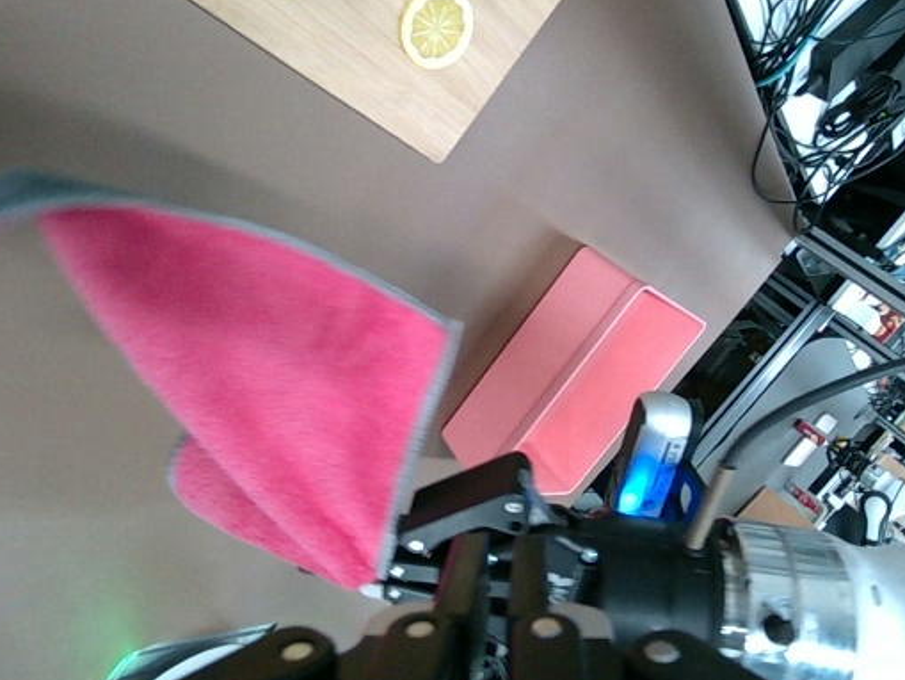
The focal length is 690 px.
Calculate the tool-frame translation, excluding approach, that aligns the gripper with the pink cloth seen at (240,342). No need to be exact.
Shift 15 centimetres to the left and 3 centimetres up.
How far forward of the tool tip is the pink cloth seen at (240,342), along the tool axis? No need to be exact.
Estimated 20 centimetres.
